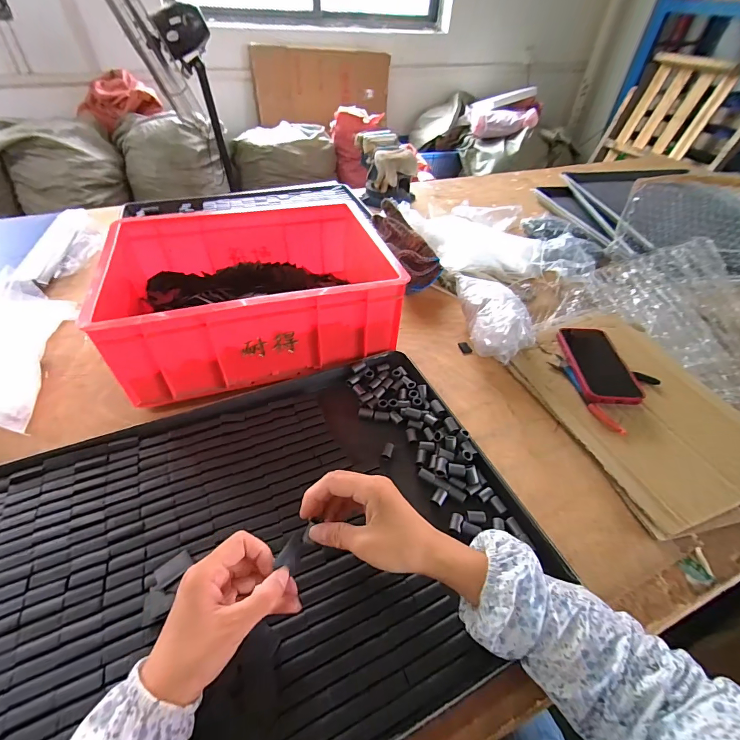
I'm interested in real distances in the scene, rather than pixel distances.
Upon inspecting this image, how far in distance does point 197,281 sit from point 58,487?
0.38 metres

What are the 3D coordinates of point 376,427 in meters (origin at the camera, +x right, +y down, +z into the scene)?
(0.008, 0.078, 0.508)

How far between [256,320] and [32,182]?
2.12 metres

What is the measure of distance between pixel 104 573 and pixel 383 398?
367mm

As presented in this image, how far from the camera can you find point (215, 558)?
301 millimetres

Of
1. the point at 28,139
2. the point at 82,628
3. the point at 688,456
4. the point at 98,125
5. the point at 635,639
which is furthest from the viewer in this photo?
the point at 98,125

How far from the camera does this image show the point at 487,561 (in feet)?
1.03

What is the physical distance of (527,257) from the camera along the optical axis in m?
0.87

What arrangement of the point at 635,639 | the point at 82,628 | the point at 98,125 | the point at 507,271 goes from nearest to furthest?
the point at 635,639 → the point at 82,628 → the point at 507,271 → the point at 98,125

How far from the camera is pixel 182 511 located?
0.41 metres

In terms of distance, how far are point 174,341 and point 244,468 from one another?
0.18m

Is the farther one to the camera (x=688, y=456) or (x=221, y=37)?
(x=221, y=37)

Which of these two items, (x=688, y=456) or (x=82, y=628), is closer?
(x=82, y=628)

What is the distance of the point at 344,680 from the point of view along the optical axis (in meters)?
0.32

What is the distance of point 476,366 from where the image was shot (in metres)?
0.61

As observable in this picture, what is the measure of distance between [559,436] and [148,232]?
0.70 meters

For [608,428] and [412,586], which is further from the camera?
[608,428]

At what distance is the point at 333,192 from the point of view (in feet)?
3.56

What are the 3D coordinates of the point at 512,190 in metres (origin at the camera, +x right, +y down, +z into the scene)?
(0.499, -0.625, 1.314)

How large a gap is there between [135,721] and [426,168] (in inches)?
107.97

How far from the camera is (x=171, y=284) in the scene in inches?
25.64

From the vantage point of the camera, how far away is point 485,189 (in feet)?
4.23

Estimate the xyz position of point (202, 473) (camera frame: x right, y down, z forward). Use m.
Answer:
(-0.199, 0.123, 0.445)
